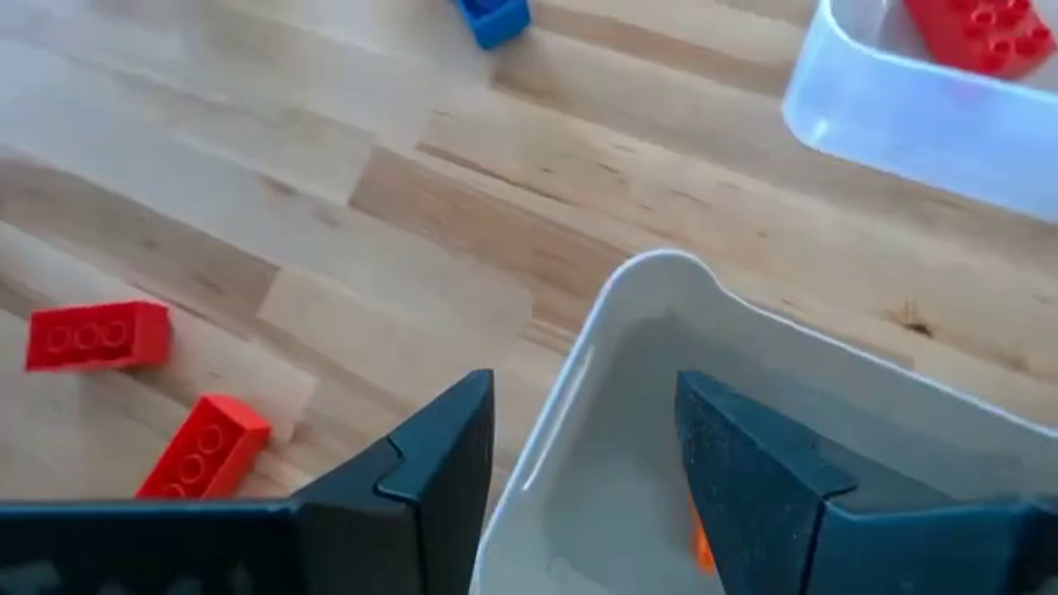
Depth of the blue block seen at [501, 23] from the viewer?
11.2 inches
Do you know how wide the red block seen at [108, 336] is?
1.3 inches
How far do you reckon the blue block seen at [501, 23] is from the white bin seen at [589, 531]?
10.3 inches
